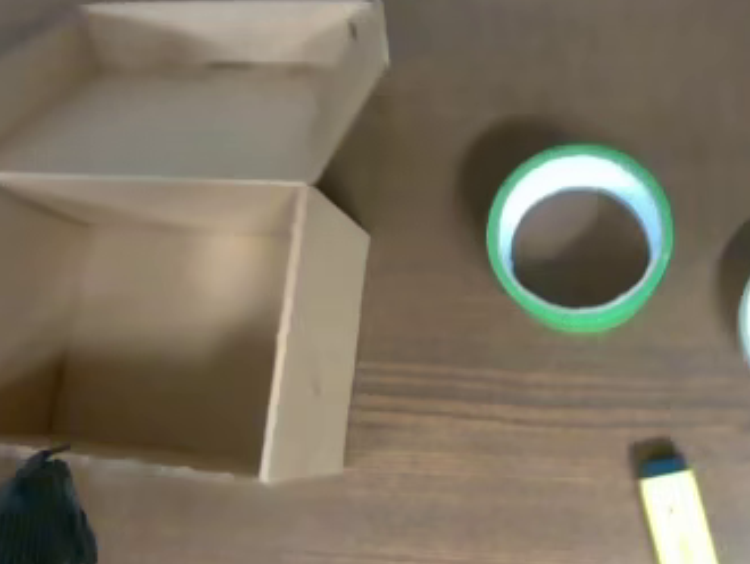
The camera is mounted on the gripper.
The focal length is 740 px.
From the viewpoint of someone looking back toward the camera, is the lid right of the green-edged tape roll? yes
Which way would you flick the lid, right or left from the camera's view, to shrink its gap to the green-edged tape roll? right
